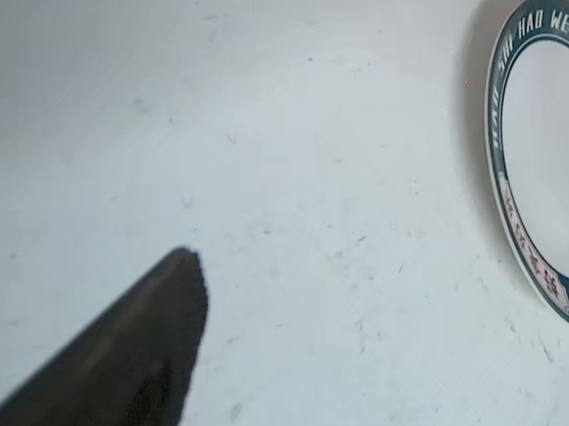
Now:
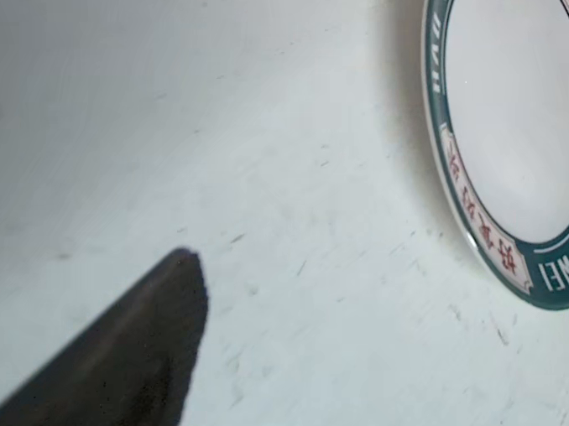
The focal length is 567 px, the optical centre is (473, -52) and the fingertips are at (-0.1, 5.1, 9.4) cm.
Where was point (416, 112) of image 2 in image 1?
[480, 162]
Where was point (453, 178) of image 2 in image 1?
[509, 215]
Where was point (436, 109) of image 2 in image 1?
[496, 160]
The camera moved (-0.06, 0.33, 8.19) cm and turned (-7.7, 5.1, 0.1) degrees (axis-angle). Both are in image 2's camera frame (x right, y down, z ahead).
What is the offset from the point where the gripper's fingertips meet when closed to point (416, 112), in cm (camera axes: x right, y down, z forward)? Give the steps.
Same point in image 1: (480, 162)
Lens distortion: small, but non-square pixels can throw off triangulation
Estimated depth: about 22.8 cm
Right of the camera: about -2.3 cm
Down from the camera: about 6.2 cm
From the fingertips = (right, down, depth) - fingertips = (-2.3, 6.2, 22.8) - (-0.1, 5.1, 9.4) = (-2.2, 1.1, 13.4) cm
If I closed now, would that point be between the fingertips? no
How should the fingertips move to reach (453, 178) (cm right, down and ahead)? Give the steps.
Same point in image 1: (509, 215)
Lens distortion: small, but non-square pixels can throw off triangulation
Estimated depth: about 21.1 cm
Right of the camera: about -0.7 cm
Down from the camera: about 8.0 cm
From the fingertips = (right, down, depth) - fingertips = (-0.7, 8.0, 21.1) - (-0.1, 5.1, 9.4) = (-0.6, 2.9, 11.7) cm
If I closed now, would that point be between the fingertips? no
